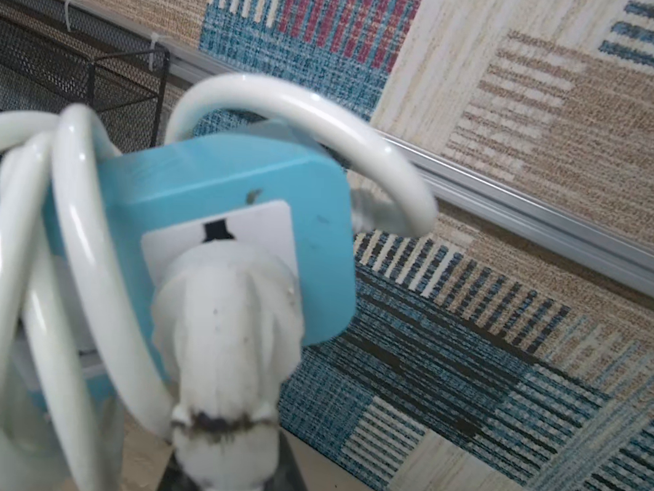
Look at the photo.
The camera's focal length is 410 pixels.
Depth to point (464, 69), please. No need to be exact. 17 in.
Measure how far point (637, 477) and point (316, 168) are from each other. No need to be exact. 22 in.
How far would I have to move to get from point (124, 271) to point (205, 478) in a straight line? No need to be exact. 2 in.
